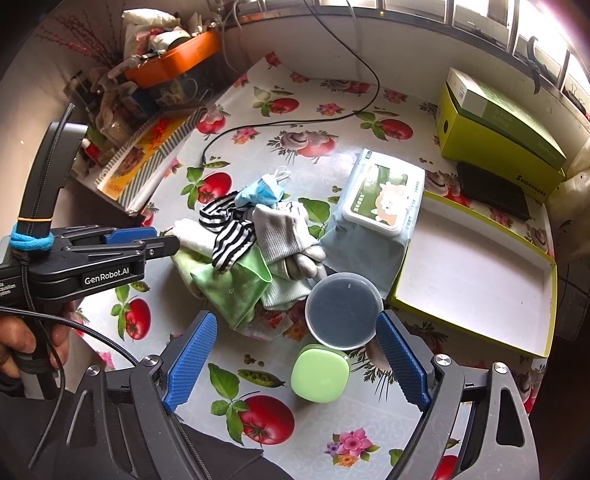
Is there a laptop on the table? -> No, no laptop there.
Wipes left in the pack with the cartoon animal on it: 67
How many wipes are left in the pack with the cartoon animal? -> There are 67 wipes left in that pack.
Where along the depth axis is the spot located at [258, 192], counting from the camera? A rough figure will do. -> 26cm
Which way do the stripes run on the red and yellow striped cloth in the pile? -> The striped cloth is black and white.
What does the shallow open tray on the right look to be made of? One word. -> Cardboard
